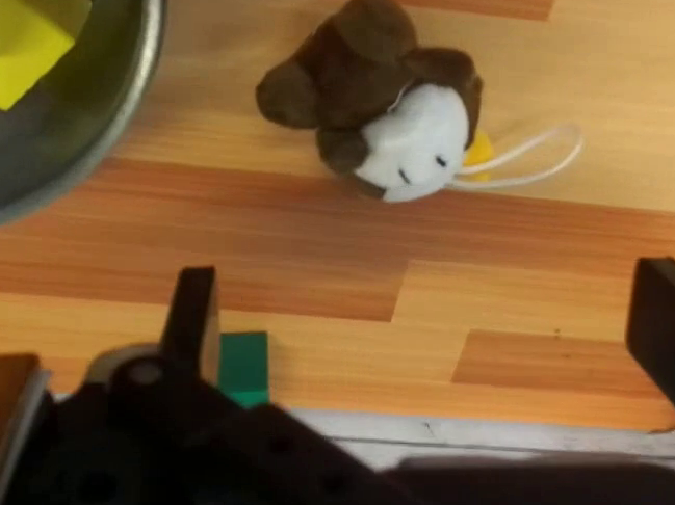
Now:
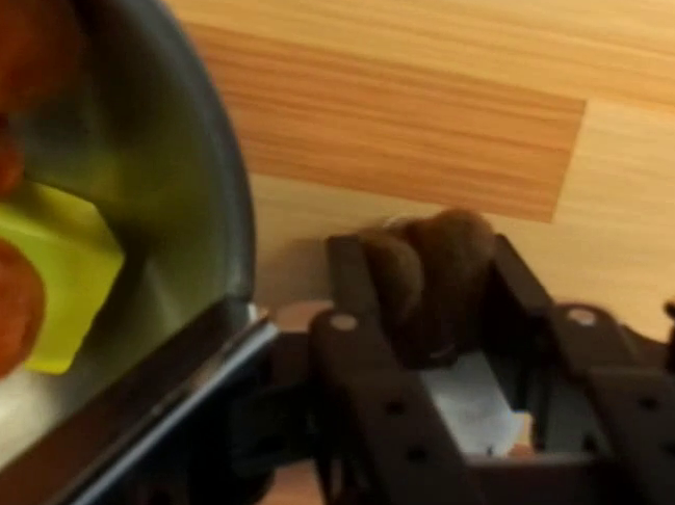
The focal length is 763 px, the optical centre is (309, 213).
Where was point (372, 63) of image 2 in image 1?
out of view
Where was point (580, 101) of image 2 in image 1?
out of view
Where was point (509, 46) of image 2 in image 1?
out of view
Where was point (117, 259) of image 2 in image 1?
moved
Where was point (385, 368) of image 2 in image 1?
on the gripper
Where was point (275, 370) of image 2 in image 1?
on the gripper
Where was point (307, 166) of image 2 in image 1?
out of view
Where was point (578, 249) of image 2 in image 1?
[569, 44]
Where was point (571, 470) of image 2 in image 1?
on the gripper
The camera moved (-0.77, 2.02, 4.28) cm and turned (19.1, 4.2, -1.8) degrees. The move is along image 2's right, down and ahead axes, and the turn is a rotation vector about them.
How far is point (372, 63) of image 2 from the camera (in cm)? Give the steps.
Same point in image 1: out of view, so can't triangulate
Depth by eye ≈ 17.5 cm
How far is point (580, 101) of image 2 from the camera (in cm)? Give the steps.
Same point in image 1: out of view, so can't triangulate
Depth by eye ≈ 18.1 cm
